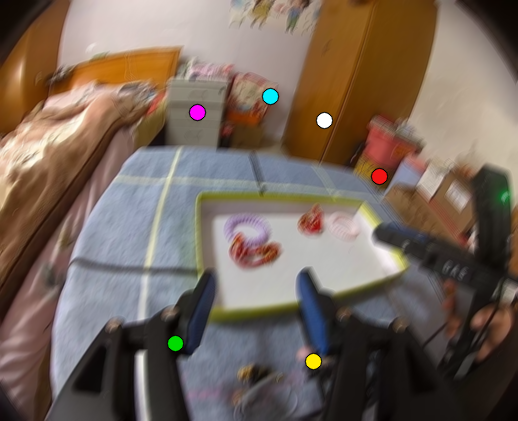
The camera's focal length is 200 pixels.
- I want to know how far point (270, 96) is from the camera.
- 1363 mm
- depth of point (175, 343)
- 62 mm
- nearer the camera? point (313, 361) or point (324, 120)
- Point (313, 361)
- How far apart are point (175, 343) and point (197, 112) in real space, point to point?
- 1348 mm
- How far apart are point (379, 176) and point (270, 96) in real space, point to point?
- 1035 mm
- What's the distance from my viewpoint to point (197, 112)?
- 1112 mm
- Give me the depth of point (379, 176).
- 992 mm
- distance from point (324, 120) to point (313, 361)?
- 1239 mm
